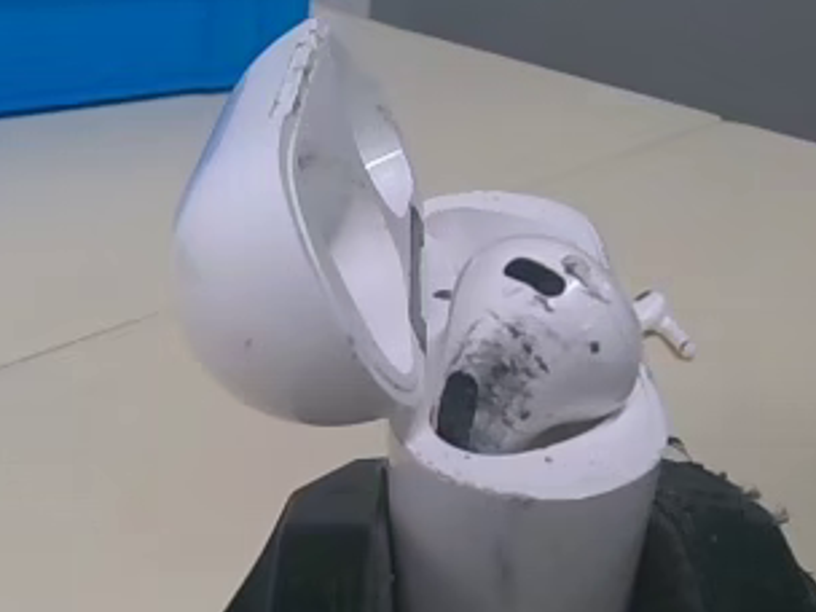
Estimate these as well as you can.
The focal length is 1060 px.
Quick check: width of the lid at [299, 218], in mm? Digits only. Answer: 19
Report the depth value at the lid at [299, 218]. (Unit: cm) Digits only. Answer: 6.7
